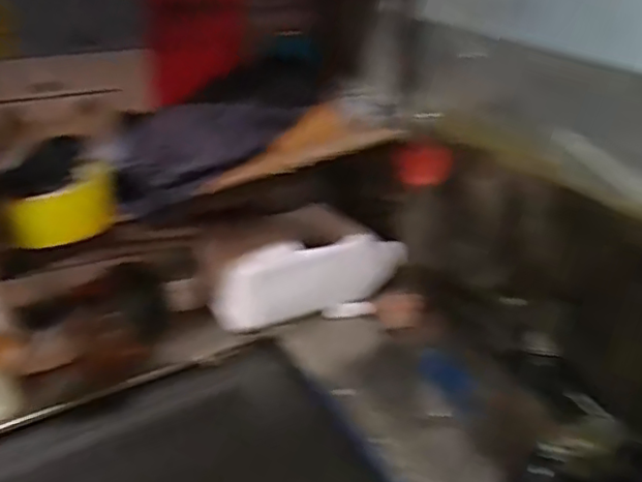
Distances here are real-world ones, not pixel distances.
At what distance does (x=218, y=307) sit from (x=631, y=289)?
587mm

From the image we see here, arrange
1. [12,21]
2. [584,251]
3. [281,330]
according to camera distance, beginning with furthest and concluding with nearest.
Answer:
[281,330]
[584,251]
[12,21]

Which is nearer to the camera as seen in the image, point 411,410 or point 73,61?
point 411,410

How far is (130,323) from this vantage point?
97.9cm

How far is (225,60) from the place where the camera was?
98.5 cm

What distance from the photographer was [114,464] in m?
0.79

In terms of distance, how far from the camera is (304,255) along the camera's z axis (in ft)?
3.07

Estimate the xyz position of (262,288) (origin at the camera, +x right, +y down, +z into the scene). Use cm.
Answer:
(-8.5, 6.8, 92.2)

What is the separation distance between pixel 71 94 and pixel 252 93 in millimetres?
272

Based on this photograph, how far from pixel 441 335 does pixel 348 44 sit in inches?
19.31

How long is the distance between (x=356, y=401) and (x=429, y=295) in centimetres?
25.9

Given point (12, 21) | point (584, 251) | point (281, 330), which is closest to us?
point (12, 21)

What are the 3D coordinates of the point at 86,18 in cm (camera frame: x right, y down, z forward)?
(-32.5, -30.9, 88.6)

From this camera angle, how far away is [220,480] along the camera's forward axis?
2.563 feet

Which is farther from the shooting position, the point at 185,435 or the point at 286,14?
the point at 286,14

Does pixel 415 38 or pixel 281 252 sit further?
pixel 281 252

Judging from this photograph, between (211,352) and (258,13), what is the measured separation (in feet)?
1.68

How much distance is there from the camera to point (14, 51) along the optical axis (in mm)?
830

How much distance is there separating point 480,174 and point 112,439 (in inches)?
23.48

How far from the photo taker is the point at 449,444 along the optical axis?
30.60 inches

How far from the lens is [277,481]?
2.589ft

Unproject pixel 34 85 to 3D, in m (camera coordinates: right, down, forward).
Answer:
(-0.396, -0.215, 0.884)

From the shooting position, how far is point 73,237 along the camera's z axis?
0.72m
